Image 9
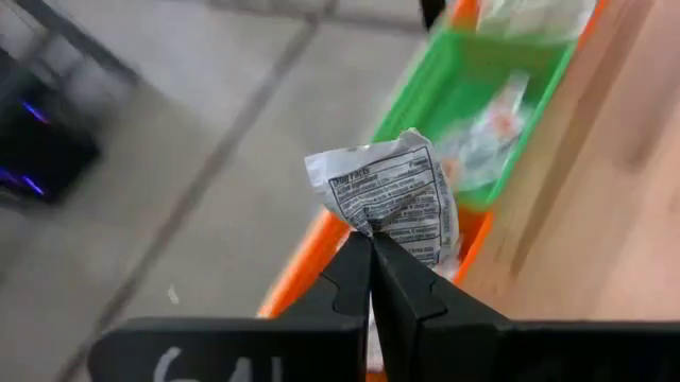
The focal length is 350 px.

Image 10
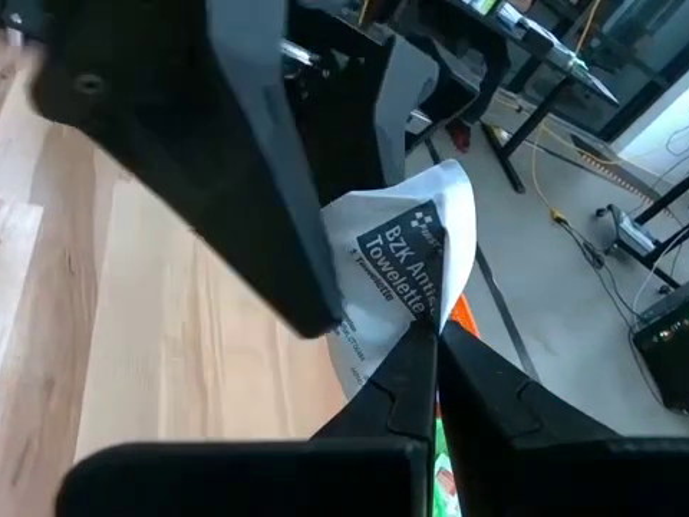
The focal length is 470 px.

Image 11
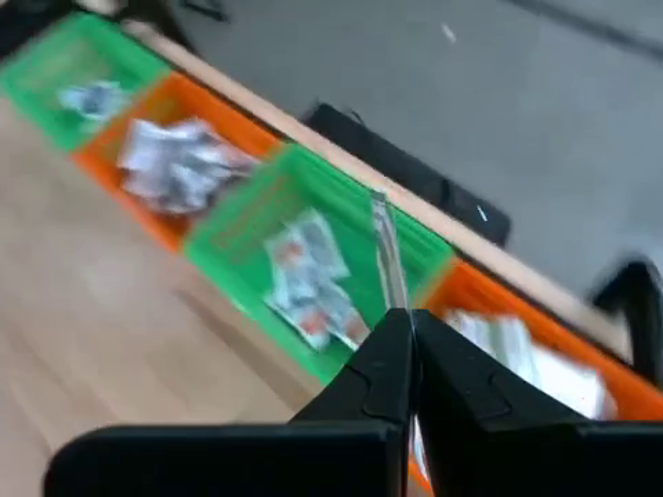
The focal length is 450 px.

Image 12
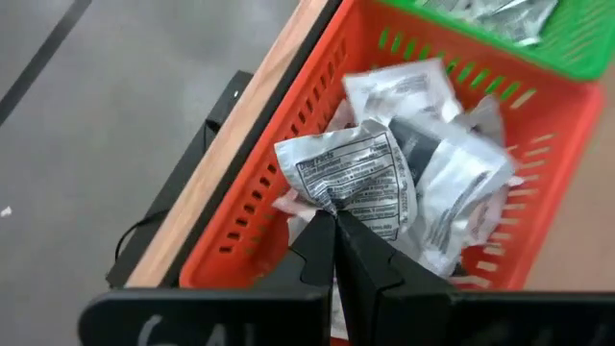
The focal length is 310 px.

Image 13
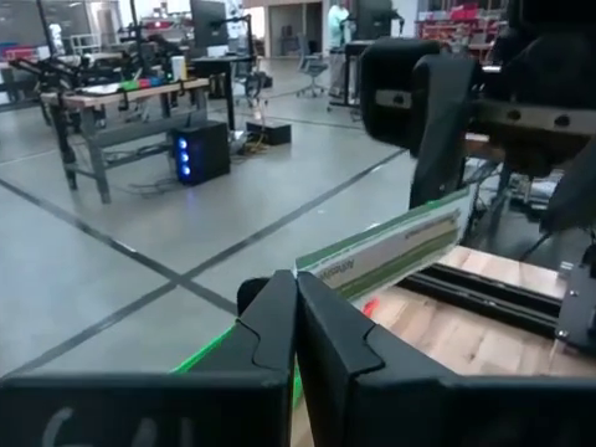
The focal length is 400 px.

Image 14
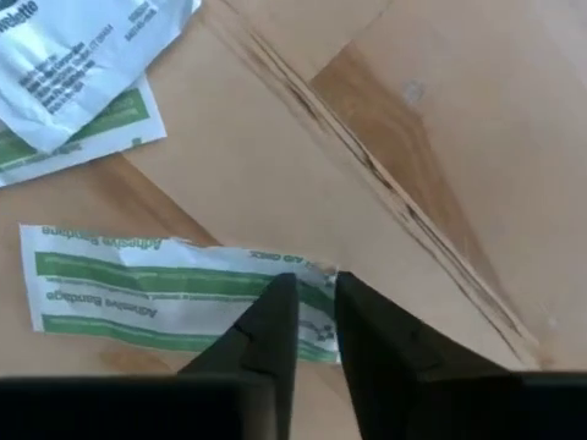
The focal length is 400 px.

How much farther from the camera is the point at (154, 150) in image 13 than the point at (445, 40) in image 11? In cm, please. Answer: 207.8
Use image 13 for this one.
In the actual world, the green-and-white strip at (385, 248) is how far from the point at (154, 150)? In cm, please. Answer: 384.7
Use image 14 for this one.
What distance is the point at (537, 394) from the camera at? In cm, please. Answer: 3.6
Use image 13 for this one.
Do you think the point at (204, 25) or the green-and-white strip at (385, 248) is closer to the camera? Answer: green-and-white strip at (385, 248)
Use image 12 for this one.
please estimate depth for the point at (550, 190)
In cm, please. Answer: 11.5
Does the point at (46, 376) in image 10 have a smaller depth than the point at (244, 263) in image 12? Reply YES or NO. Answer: NO
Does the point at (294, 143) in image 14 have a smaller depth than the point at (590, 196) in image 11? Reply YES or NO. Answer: YES
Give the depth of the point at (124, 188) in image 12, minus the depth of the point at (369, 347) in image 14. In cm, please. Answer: 102.9
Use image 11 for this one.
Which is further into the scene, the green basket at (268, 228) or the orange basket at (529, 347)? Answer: green basket
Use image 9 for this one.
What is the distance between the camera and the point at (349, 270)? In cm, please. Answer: 7.8
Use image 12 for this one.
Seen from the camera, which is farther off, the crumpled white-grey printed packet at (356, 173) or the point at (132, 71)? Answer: point at (132, 71)
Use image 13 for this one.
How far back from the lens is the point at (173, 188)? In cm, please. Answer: 345.3
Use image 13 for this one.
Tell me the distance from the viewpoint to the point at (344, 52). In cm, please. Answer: 542.8
